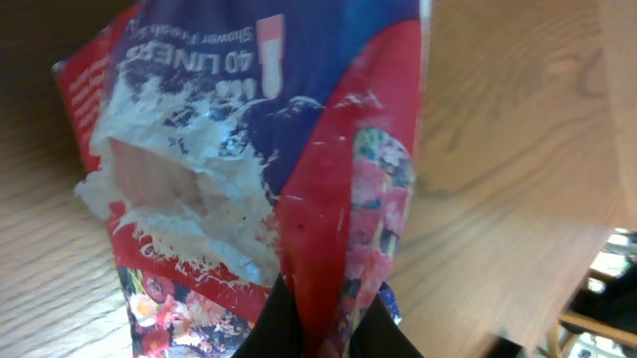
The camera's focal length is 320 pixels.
The z-distance from the camera to point (518, 73) is 324 millimetres.
Measured from the camera, point (510, 94) is 317 millimetres away.
The distance between the lens and point (373, 318) is 64 millimetres.
Along the camera's viewing axis, point (449, 86) is 269 millimetres out.
Relative to the camera, point (25, 222) sits at a depth of 132 millimetres.
Relative to the camera, point (456, 318) sits at a depth of 279 millimetres.
From where the picture was taken, point (448, 273) is about 272 millimetres away.
Taking depth into account, point (449, 86) and point (373, 318) are 251 millimetres apart.
